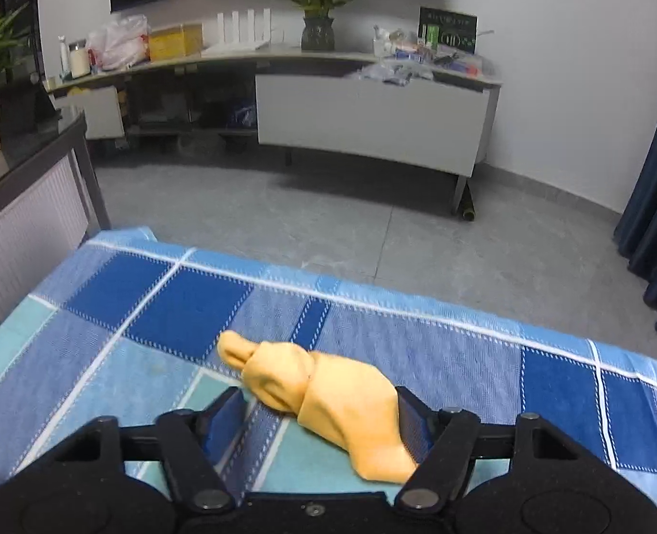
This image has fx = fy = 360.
Input: Let me know the depth of pixel (388, 452). Reply in plain English.
Output: Approximately 11.7 centimeters.
Input: please estimate depth for pixel (553, 394)
Reply in plain English.
Output: About 15.2 centimeters.
Input: Estimate how far from the lens pixel (192, 160) is. Reply in plain English.
Output: About 128.1 centimeters.
Input: How far is pixel (388, 452) away from pixel (100, 391)? Reply in plain English.
Output: About 13.8 centimeters.
Input: Let me know whether pixel (100, 391) is farther from the camera than 10 centimeters. Reply YES or NO.
Output: YES.
